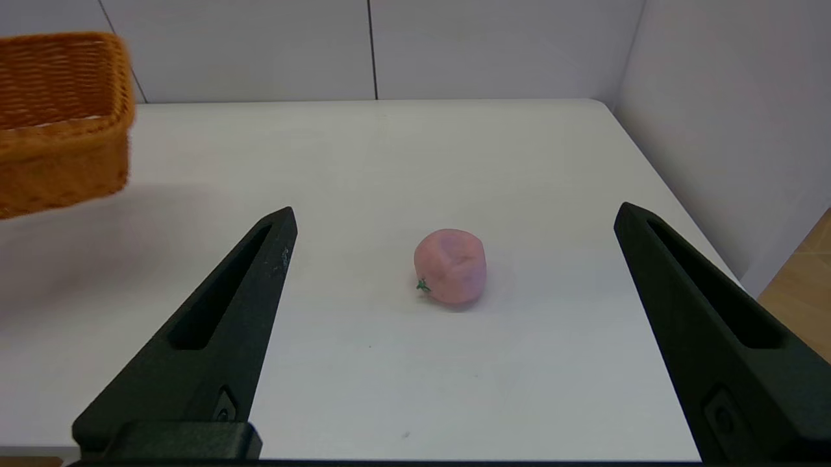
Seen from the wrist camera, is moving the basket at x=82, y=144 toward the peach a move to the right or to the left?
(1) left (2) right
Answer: 2
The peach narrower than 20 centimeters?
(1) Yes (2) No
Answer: 1
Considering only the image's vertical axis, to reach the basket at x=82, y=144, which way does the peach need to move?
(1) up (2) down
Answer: 1
